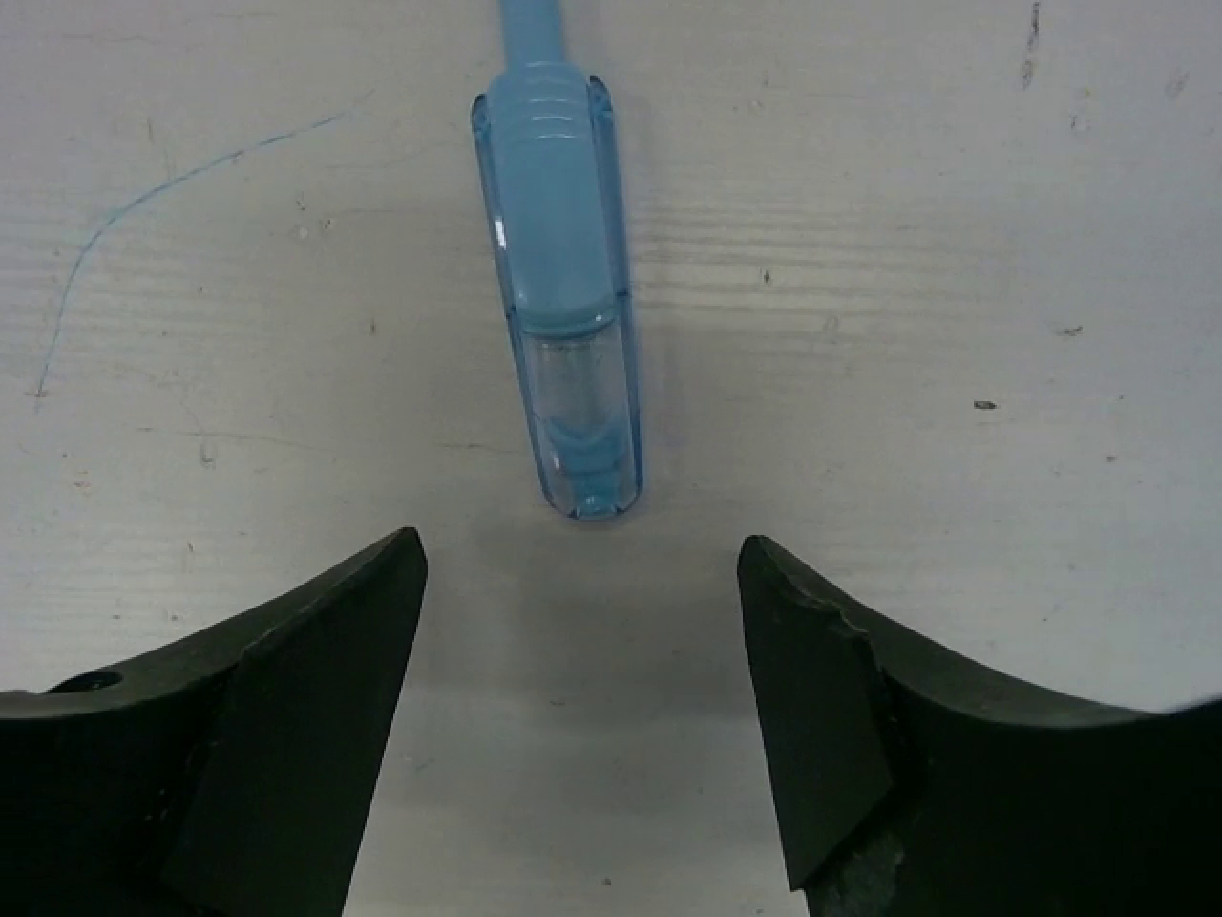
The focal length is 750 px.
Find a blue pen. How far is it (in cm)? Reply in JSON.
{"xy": [545, 119], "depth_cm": 13.7}
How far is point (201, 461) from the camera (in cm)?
16.4
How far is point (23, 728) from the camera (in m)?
0.048
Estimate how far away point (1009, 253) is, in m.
0.148
